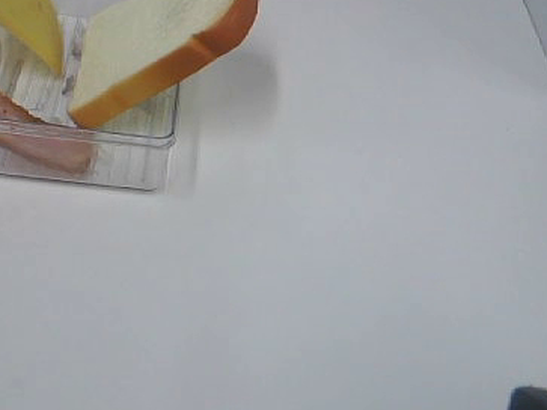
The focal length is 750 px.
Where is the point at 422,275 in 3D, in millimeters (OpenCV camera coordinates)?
(85, 41, 443)

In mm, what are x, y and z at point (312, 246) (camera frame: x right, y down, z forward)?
(23, 24, 446)

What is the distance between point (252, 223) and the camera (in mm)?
451

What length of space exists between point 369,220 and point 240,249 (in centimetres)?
8.5

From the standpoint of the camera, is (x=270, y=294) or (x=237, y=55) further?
(x=237, y=55)

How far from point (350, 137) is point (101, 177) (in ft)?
0.557

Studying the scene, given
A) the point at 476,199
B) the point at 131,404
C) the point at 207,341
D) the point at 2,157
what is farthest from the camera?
the point at 476,199

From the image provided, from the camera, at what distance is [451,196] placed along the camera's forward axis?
0.489 metres

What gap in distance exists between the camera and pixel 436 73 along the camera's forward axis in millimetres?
573

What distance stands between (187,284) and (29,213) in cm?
10.4

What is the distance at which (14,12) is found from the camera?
482 millimetres

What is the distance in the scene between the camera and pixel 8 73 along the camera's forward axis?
491 millimetres

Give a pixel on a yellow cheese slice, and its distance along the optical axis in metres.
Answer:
(9, 0), 0.485 metres

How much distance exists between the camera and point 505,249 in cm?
46.6

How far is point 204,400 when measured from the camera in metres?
0.368

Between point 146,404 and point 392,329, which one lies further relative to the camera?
point 392,329

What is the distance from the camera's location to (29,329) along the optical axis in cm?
38.0

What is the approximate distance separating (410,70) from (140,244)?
25.7 centimetres
